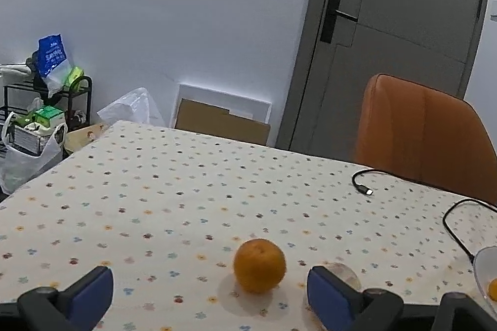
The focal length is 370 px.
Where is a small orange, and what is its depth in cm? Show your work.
Position in the image: (258, 264)
Endpoints: (242, 243), (274, 286)
Size in the image = sqrt((274 - 242)**2 + (286 - 243)**2) = 54 px
True size ~ 4.1 cm
Distance = focal length * true size / size in the image = 370 * 4.1 / 54 = 28.1 cm
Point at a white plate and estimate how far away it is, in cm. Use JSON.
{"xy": [494, 268], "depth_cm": 31.6}
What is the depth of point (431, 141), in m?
0.714
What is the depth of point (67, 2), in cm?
165.8
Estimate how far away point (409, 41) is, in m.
1.460
